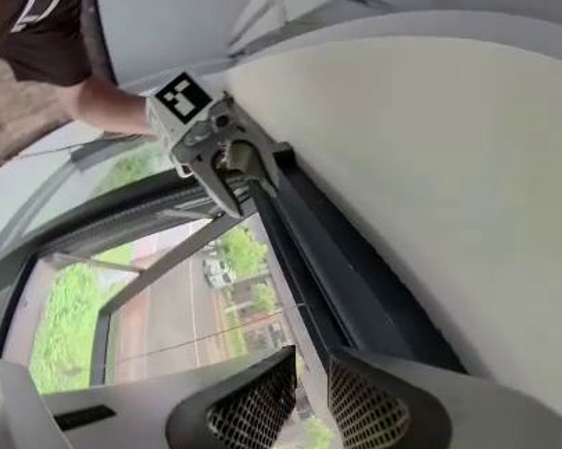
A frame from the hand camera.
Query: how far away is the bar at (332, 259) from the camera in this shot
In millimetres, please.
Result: 287 mm.
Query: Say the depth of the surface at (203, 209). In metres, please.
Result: 0.55 m.
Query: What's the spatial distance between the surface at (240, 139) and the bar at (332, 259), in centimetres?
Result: 21 cm.
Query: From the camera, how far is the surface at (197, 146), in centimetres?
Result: 26 cm.
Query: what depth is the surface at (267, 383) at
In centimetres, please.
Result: 8 cm.
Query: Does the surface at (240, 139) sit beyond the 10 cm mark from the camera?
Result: Yes.
